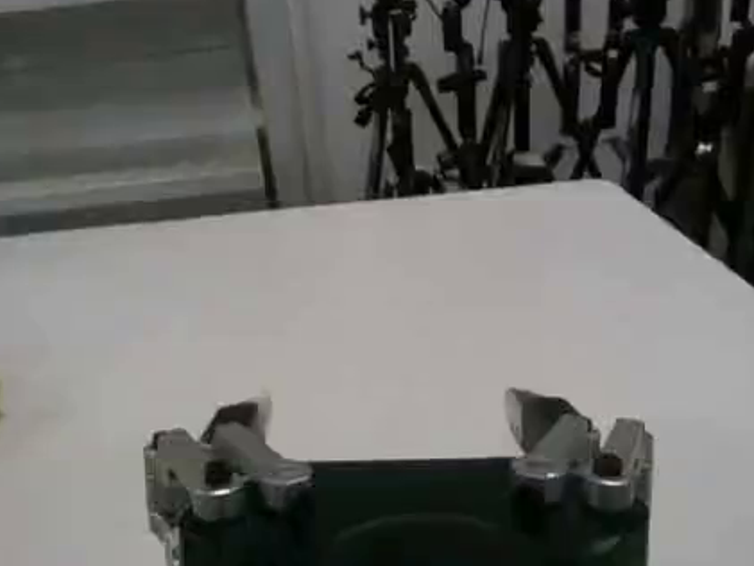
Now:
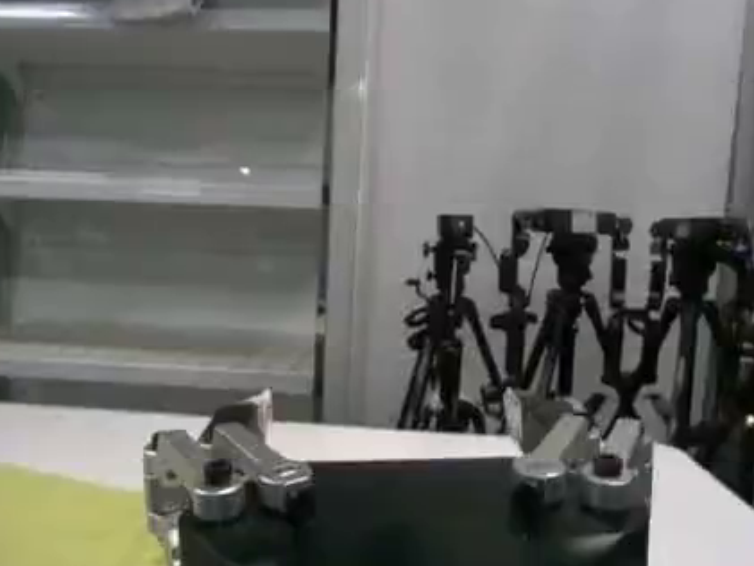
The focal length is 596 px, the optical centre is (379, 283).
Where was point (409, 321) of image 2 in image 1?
[357, 100]
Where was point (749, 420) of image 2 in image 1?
[700, 147]
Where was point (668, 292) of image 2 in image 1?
[625, 26]
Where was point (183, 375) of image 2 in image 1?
[136, 191]
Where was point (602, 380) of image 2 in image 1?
[560, 131]
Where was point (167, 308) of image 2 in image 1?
[108, 126]
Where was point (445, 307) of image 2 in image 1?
[388, 76]
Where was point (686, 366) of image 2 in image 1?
[642, 103]
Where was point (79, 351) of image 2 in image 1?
[27, 185]
